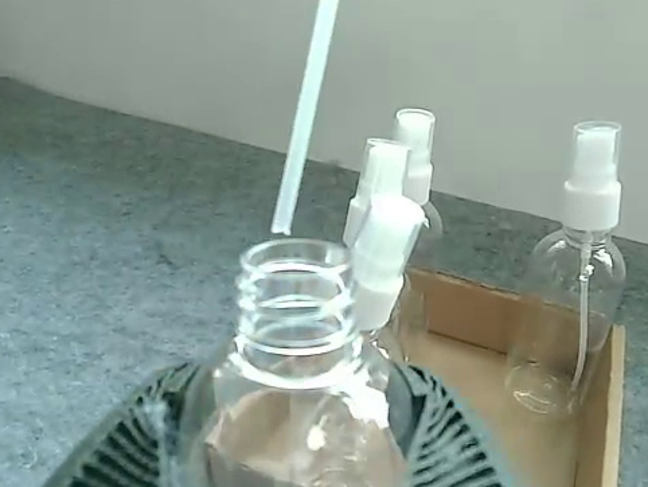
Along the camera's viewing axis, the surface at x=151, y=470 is 4 inches out.
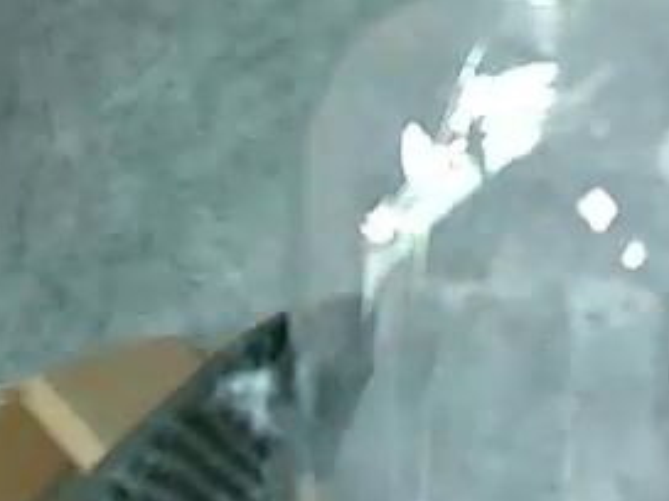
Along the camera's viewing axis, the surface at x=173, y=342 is 9 inches out.
